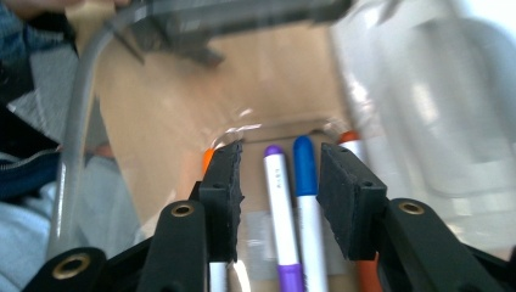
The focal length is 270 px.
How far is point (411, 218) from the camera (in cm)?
6.7
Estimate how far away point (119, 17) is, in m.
0.124
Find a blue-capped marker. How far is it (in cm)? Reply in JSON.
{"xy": [312, 247], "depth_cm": 18.2}
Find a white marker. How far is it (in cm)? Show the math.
Position in the image: (289, 265)
Opposite edges: (273, 220), (292, 217)
Size in pixels = √((292 - 273)² + (220 - 217)²) = 19 px
Real size ≈ 1.4 cm
Distance = focal length × real size / size in pixels = 270 × 1.4 / 19 = 19.9 cm
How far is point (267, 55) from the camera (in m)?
0.258
